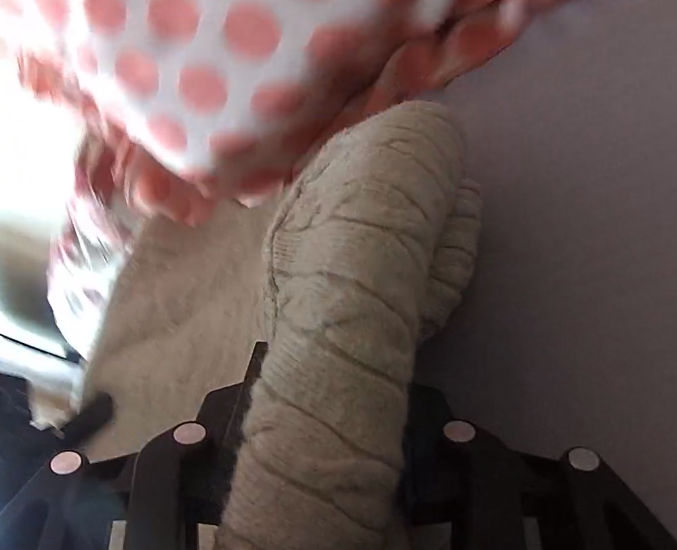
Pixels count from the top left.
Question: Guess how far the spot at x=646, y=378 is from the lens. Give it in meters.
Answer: approx. 0.075 meters

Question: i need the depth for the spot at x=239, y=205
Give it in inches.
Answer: approx. 11.5 inches

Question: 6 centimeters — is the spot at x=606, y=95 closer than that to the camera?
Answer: no

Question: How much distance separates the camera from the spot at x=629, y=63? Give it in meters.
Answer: approx. 0.108 meters

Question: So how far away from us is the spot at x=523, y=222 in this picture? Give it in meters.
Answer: approx. 0.123 meters

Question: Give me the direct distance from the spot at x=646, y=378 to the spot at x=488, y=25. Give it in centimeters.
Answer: approx. 17.4 centimeters

